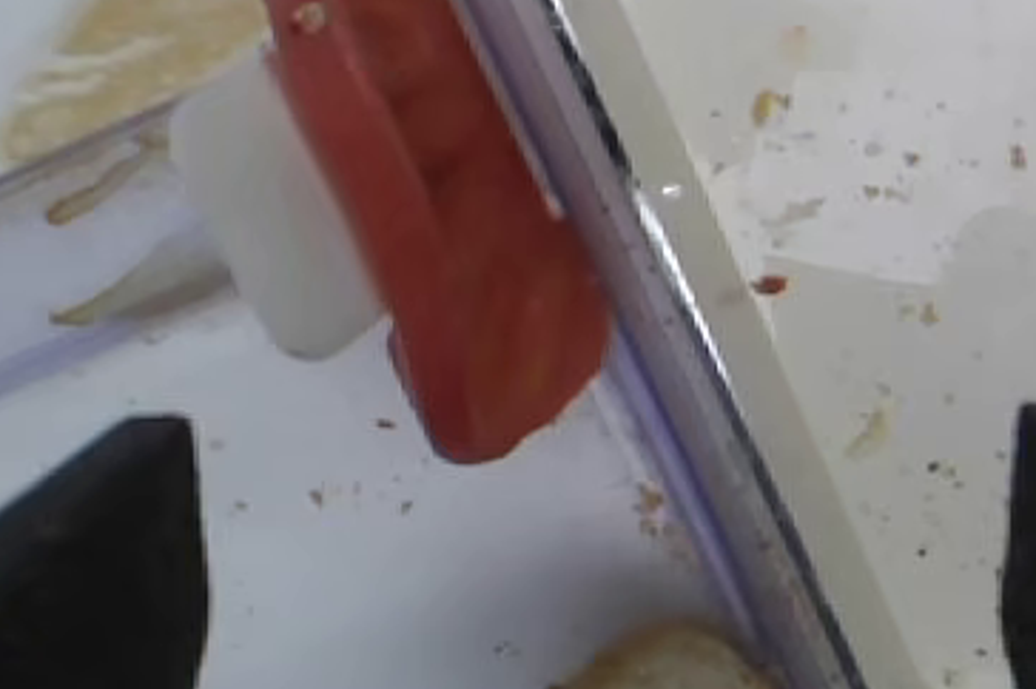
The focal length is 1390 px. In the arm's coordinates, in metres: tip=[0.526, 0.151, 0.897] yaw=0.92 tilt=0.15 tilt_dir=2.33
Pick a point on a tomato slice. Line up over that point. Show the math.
Tomato slice: at (490, 288)
Going straight down, the gripper lands at: (583, 221)
Offset right in the image ≈ -0.014 m
Offset up in the image ≈ -0.003 m
Image right, in the arm's axes = (cos(yaw), sin(yaw)) = (cos(0.92), sin(0.92)) = (0.606, 0.796)
Image up, in the arm's axes = (-sin(yaw), cos(yaw)) = (-0.796, 0.606)
Move = offset right × image right + offset up × image up = -0.014 × (0.606, 0.796) + (-0.003) × (-0.796, 0.606) = (-0.006, -0.013) m
Target = tip + move = (0.526, 0.151) + (-0.006, -0.013) = (0.520, 0.138) m
Length of the move = √((-0.006)² + (-0.013)²) = 0.014 m
Already lined up (within 0.02 m)? 0.014 < 0.02, so yes
